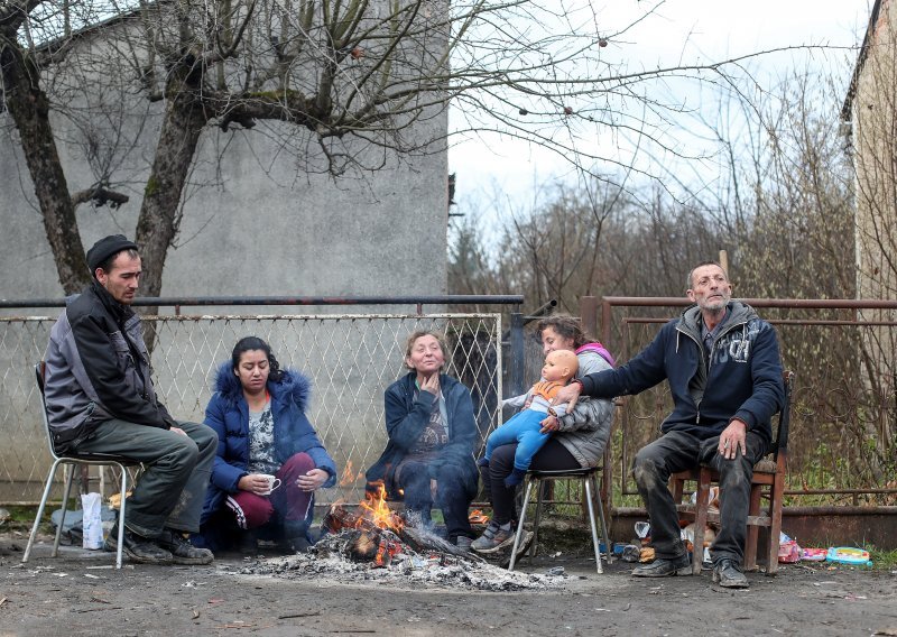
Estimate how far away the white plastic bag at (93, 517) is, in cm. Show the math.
Endpoints: (91, 492), (93, 550)
Actual span ≈ 36.5 cm
Apparent span = √((93 - 91)² + (550 - 492)²) = 58 px
Focal length ≈ 1100 px
Distance = focal length × actual span / apparent span = 1100 × 36.5 / 58 = 692.2 cm
